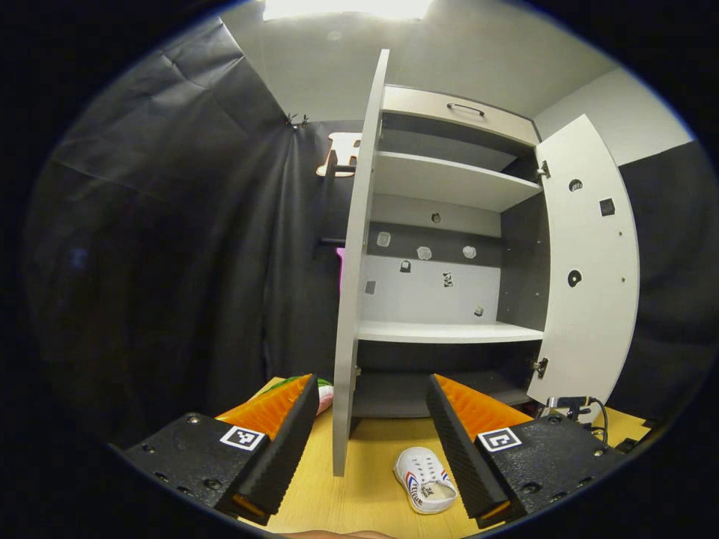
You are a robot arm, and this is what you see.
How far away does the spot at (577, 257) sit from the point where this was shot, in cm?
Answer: roughly 35.2 cm
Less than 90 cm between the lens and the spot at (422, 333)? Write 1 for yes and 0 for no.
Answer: 1
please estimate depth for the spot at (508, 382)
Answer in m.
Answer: roughly 0.511 m
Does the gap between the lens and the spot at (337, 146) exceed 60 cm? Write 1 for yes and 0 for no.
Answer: 1
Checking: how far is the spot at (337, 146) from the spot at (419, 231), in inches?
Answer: roughly 26.8 in
